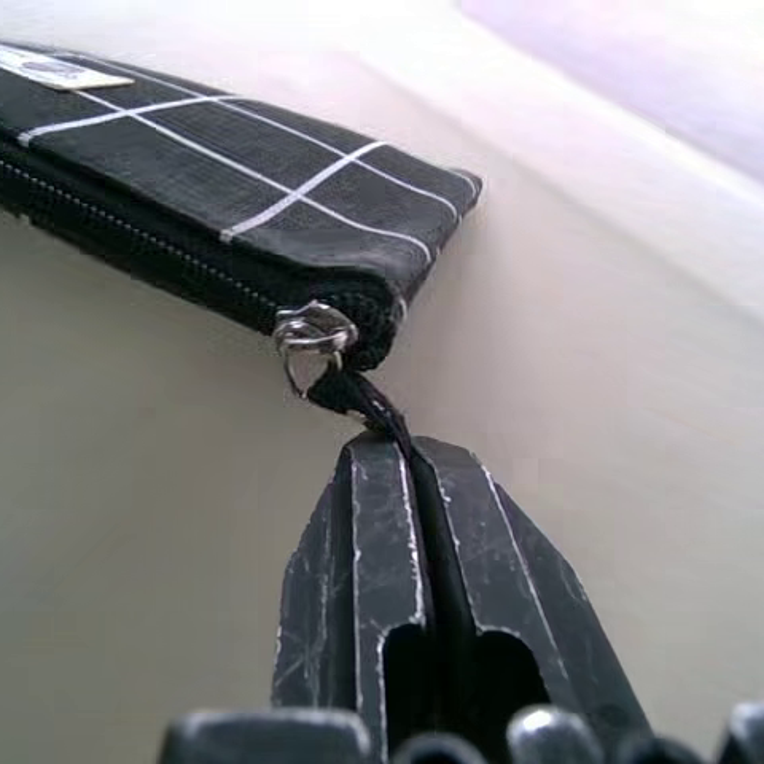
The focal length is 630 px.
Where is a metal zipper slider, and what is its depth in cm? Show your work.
Location: (312, 330)
Endpoints: (281, 358), (356, 332)
Apparent size = sqrt((356 - 281)^2 + (358 - 332)^2) = 79 px
Actual size: about 1.1 cm
Depth = focal length * actual size / apparent size = 630 * 1.1 / 79 = 8.8 cm
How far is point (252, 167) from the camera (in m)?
0.130
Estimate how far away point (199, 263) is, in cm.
9.3
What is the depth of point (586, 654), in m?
0.058
